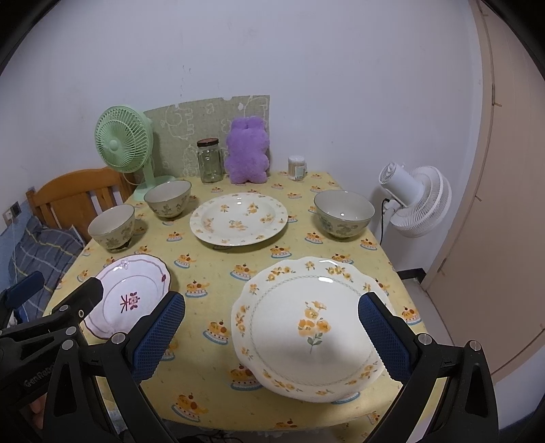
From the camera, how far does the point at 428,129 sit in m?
0.63

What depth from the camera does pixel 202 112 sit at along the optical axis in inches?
23.76

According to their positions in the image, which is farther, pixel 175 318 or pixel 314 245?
pixel 314 245

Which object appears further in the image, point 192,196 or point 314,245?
point 192,196

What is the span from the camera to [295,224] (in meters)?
0.46

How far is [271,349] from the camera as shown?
0.753 feet

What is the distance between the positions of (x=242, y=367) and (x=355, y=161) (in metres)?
0.77

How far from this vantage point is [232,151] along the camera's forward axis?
617 millimetres

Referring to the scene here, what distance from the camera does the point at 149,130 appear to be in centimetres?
45.2

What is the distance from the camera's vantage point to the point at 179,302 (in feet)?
0.32

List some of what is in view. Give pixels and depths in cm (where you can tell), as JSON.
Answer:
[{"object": "beige door", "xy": [503, 204]}, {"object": "white fan", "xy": [417, 201], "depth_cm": 59.5}]

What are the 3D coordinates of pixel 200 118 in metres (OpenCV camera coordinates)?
(-0.242, -0.396, 0.616)

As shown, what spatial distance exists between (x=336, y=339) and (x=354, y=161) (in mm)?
688

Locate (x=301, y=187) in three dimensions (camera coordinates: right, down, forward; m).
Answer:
(0.093, -0.139, 0.623)

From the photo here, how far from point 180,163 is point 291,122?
0.43 metres

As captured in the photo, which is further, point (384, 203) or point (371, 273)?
point (384, 203)

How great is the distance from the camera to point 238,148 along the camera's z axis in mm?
603

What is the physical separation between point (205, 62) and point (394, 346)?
792 mm
